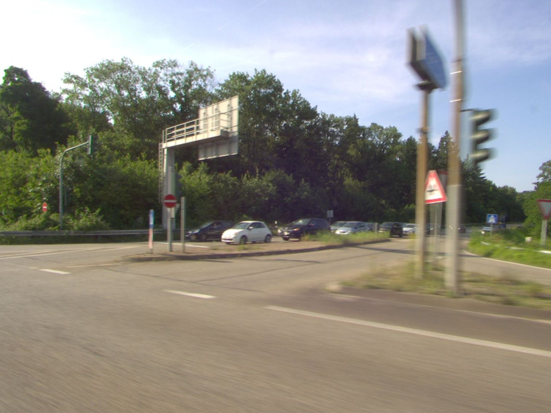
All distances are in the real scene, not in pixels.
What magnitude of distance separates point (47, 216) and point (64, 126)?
1126 inches

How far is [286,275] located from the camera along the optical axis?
10944mm

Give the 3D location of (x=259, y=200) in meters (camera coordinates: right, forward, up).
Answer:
(-1.74, 41.47, 0.69)

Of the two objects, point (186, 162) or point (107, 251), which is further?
point (186, 162)

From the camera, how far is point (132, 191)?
30.2 metres

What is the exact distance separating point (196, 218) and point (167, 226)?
12.0ft

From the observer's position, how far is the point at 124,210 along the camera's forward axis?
2807 cm

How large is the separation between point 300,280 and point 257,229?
48.1 ft

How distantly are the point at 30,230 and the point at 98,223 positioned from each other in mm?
3867

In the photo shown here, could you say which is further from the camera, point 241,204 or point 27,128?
point 27,128

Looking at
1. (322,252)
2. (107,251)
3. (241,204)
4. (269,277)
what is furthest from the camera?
(241,204)

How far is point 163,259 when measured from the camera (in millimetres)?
14233

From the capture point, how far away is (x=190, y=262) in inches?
538

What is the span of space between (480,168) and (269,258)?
10.3m

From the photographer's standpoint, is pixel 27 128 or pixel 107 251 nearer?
pixel 107 251

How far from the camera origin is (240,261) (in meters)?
14.5

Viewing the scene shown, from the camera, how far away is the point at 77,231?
81.8ft

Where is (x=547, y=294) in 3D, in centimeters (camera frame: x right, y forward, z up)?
(577, 719, -180)

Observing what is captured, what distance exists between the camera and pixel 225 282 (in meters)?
9.29

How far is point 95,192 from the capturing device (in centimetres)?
2743

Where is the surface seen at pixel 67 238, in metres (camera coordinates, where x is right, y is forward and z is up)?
(-13.49, 24.71, -2.03)

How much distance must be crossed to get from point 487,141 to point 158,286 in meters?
7.65

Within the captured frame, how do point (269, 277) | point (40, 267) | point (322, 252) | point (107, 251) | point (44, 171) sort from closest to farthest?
point (269, 277) → point (40, 267) → point (107, 251) → point (322, 252) → point (44, 171)
